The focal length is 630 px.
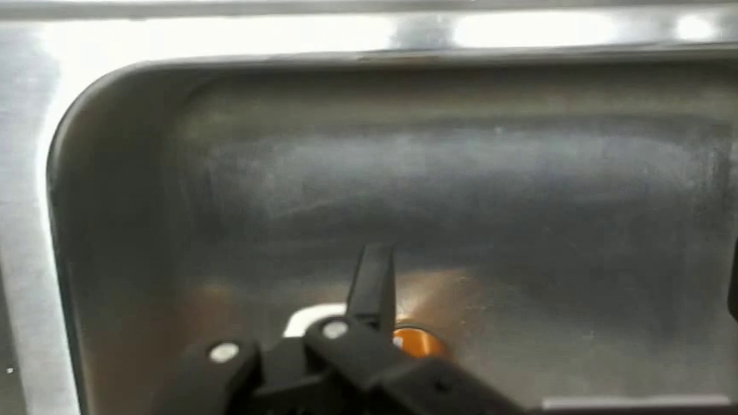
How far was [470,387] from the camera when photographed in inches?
3.57

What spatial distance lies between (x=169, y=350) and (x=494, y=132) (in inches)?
8.60

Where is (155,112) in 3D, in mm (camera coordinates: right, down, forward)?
(-102, -46, 317)

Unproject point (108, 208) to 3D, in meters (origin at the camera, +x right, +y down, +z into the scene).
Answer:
(-0.116, 0.000, 0.299)

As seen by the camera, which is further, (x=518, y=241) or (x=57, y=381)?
(x=518, y=241)

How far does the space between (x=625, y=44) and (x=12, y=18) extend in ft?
0.739

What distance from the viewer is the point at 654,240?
1.218 feet

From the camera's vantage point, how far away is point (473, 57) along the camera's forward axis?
0.785ft

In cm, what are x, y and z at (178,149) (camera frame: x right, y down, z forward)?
(-10.2, -3.1, 35.5)

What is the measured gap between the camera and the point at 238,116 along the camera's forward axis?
1.189ft

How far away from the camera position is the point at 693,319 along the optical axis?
379mm

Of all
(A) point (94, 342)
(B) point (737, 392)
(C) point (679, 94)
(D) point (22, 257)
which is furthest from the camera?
(B) point (737, 392)

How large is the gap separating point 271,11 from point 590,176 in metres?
0.220

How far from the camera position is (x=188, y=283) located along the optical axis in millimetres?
382

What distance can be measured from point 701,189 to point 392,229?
189 millimetres

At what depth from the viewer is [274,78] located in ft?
1.169

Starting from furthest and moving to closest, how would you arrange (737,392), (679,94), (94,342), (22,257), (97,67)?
(737,392)
(679,94)
(94,342)
(22,257)
(97,67)

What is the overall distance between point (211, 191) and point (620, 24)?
0.246m

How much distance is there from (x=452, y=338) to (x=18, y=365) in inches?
9.09

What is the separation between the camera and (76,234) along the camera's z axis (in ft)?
0.909

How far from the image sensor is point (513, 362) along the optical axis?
15.82 inches
